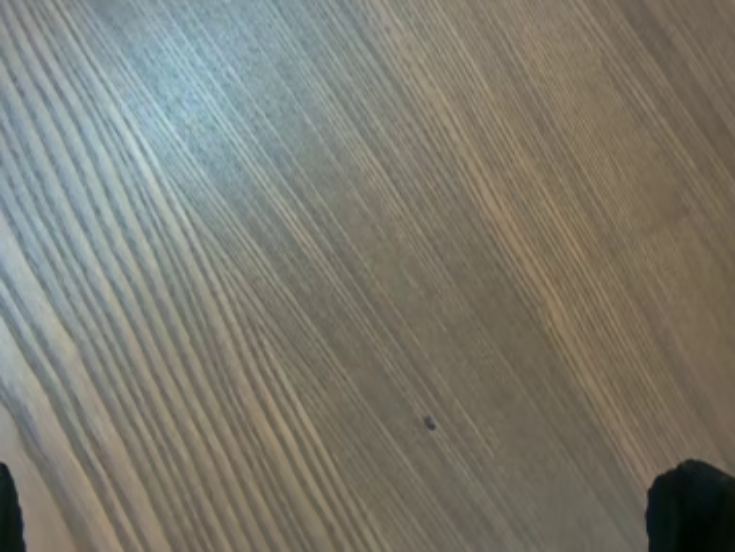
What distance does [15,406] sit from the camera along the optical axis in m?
0.286

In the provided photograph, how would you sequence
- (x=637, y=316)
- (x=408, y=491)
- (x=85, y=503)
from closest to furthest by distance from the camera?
(x=85, y=503)
(x=408, y=491)
(x=637, y=316)

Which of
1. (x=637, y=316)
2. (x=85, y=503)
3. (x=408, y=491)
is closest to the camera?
(x=85, y=503)

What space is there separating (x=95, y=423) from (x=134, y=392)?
0.021m

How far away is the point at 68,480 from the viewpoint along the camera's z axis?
11.36 inches

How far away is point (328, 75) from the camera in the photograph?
1.046ft

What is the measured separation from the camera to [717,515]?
85 mm

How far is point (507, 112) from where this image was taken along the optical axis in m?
0.335

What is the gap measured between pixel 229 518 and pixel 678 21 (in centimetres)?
33.9

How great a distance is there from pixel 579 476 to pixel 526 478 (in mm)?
28

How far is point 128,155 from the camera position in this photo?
30.0 cm

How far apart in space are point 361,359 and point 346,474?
0.175ft

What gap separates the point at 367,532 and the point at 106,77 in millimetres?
241

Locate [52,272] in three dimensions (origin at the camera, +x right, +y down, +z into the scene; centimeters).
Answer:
(-13.9, -0.1, 29.1)

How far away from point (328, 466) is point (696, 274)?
0.212 meters

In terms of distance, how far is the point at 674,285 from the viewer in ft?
1.140

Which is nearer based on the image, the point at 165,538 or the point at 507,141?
the point at 165,538

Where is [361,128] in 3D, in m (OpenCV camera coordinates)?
(-0.003, -0.071, 0.320)

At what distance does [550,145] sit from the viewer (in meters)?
0.339

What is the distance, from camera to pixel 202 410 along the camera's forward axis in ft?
0.985

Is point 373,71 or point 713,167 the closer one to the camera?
point 373,71

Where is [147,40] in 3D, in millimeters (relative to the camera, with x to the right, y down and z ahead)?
(-102, -109, 304)

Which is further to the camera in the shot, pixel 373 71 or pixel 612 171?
pixel 612 171
